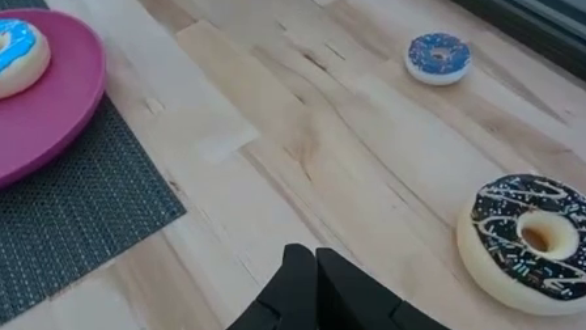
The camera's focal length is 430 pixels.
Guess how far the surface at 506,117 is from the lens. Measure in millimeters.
322 millimeters.
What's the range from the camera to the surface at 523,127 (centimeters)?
31.6 centimeters.
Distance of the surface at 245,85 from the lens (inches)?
13.6 inches.
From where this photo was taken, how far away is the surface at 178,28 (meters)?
0.391 meters.
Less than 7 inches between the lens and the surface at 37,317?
No.
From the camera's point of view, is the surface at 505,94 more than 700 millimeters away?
No.
